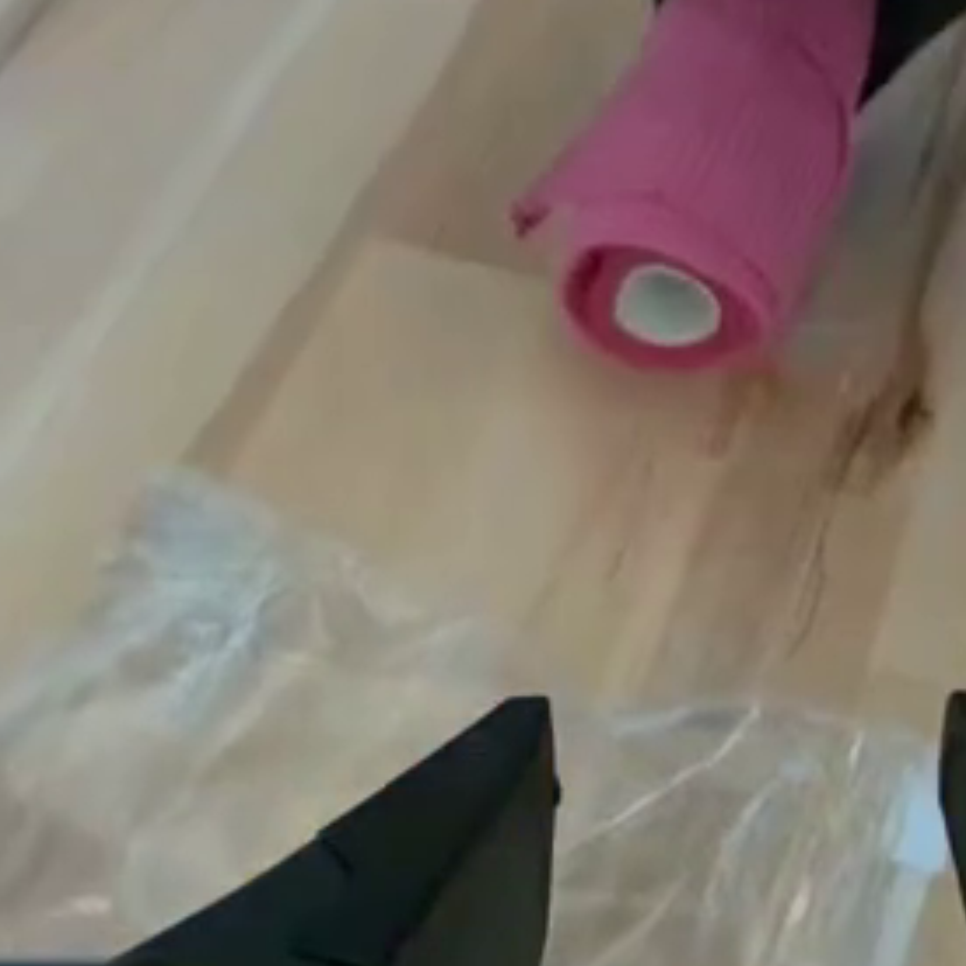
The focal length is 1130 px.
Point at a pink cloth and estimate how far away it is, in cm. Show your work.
Position in the image: (698, 180)
Edges: (639, 63), (835, 205)
Size in pixels = sqrt((835 - 639)^2 + (205 - 63)^2) = 242 px
Physical size ≈ 4.5 cm
Depth = focal length * physical size / size in pixels = 1130 * 4.5 / 242 = 21.0 cm
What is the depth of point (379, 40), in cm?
29.3
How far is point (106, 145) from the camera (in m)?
0.28
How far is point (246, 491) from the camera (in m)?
0.23
